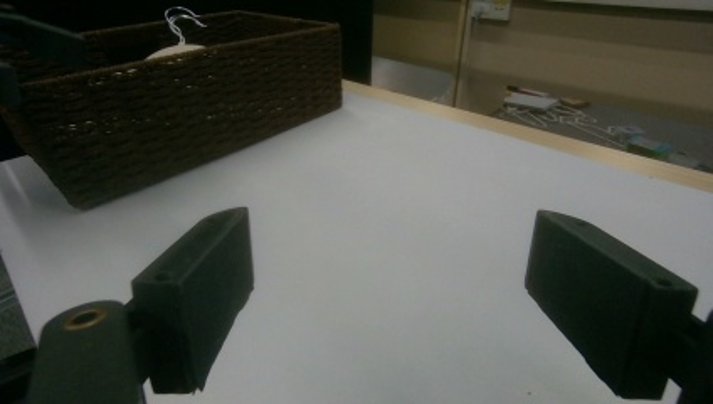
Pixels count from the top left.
- the surface at (535, 22) or the surface at (52, 303) in front: The surface at (52, 303).
- the surface at (163, 110) vs the surface at (638, 305) nearer: The surface at (638, 305).
- viewer distance to the surface at (276, 340): 0.24 meters.
- the surface at (276, 340)–the surface at (192, 376) distance: 0.18 meters.
- nearest to cam (the surface at (192, 376)|the surface at (458, 228)): The surface at (192, 376).
- Distance (the surface at (458, 228), the surface at (638, 305)): 0.26 meters.
- 3D dist the surface at (163, 110) to the surface at (52, 303): 0.21 meters.
